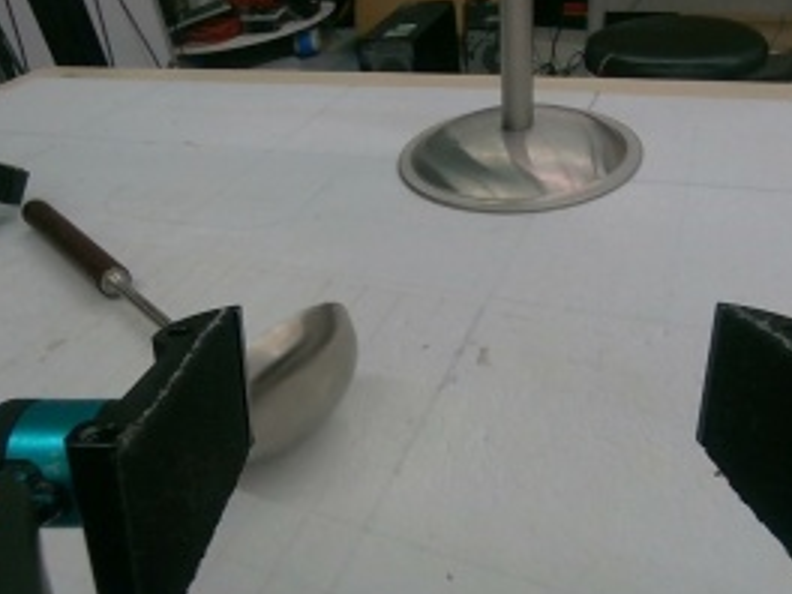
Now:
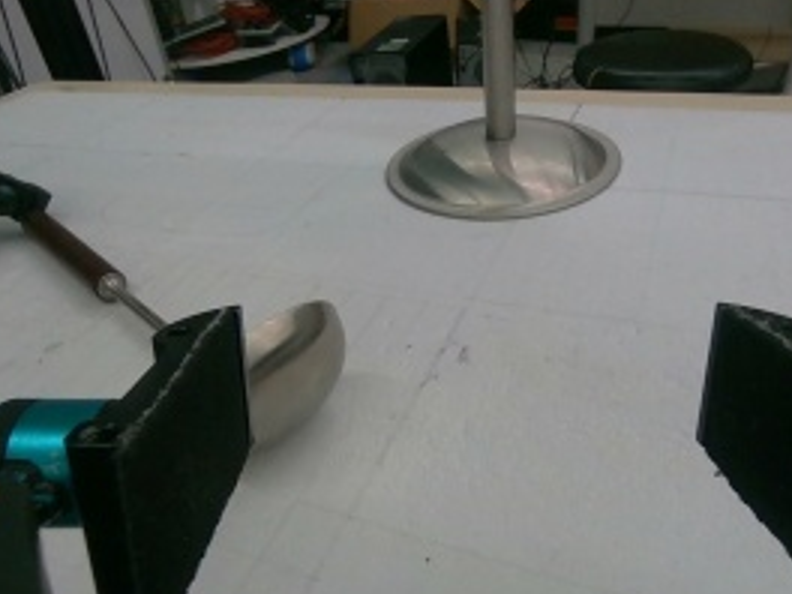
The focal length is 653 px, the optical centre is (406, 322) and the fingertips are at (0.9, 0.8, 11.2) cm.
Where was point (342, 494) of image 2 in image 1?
[358, 505]
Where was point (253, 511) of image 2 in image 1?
[264, 522]
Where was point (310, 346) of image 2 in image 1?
[320, 352]
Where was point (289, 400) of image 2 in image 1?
[299, 409]
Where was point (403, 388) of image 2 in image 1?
[420, 392]
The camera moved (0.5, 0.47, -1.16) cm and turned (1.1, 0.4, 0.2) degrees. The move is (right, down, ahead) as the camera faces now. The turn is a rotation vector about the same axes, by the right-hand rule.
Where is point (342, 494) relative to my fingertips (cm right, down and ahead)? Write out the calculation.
Same point in image 1: (358, 505)
Lens distortion: small
Corrected for the turn = (358, 505) rotated by (-1.1, -0.4, -0.2) degrees = (354, 519)
Shift in y = 519 − 494 = 25 px
Pixels from centre = 519 − 322 = 197 px
Depth = (focal length × move down − pixels from centre × move ahead) ÷ shift = (653 × 0.47 − 197 × (-1.16)) ÷ 25 = (306.91 − (-228.52)) ÷ 25 = 535.43 ÷ 25 = 21.4 cm
Right of the camera = (x − centre x) × depth ÷ focal length = (342 − 406) × 21.4 ÷ 653 = -2.1 cm
Down from the camera = (y − centre y) × depth ÷ focal length = (494 − 322) × 21.4 ÷ 653 = 5.6 cm
From the fingertips = (right, down, depth) − fingertips = (-2.1, 5.6, 21.4) − (0.9, 0.8, 11.2) = (-3.0, 4.8, 10.2) cm
Between the fingers? no
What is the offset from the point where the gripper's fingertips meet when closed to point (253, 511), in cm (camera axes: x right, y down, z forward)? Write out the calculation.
Same point in image 1: (264, 522)
Lens distortion: small
Corrected for the turn = (264, 522) rotated by (-1.1, -0.4, -0.2) degrees = (259, 537)
Shift in y = 537 − 511 = 26 px
Pixels from centre = 537 − 322 = 215 px
Depth = (focal length × move down − pixels from centre × move ahead) ÷ shift = (653 × 0.47 − 215 × (-1.16)) ÷ 26 = (306.91 − (-249.4)) ÷ 26 = 556.31 ÷ 26 = 21.4 cm
Right of the camera = (x − centre x) × depth ÷ focal length = (253 − 406) × 21.4 ÷ 653 = -5.0 cm
Down from the camera = (y − centre y) × depth ÷ focal length = (511 − 322) × 21.4 ÷ 653 = 6.2 cm
From the fingertips = (right, down, depth) − fingertips = (-5.0, 6.2, 21.4) − (0.9, 0.8, 11.2) = (-5.9, 5.4, 10.2) cm
Between the fingers? no
